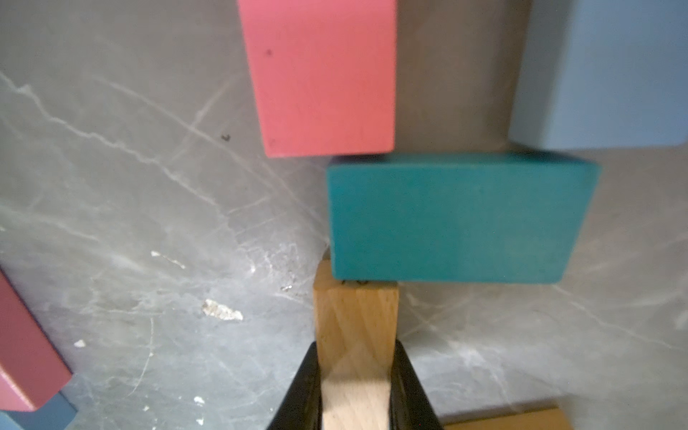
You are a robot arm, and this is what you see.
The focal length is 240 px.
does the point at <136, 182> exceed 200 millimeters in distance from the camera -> no
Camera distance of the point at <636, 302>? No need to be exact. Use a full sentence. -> The point at <636, 302> appears at a camera distance of 72 millimeters.
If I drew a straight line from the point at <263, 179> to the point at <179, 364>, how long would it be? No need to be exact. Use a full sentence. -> The point at <263, 179> and the point at <179, 364> sit about 83 millimeters from each other.
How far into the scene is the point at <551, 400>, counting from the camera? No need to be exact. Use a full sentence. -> The photo places the point at <551, 400> at a depth of 90 millimeters.
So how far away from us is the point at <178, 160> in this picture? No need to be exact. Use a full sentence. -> The depth at the point at <178, 160> is 62 millimeters.
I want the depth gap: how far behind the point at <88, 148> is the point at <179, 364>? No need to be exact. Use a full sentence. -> How much farther the point at <179, 364> is than the point at <88, 148> from the camera: 32 millimeters.
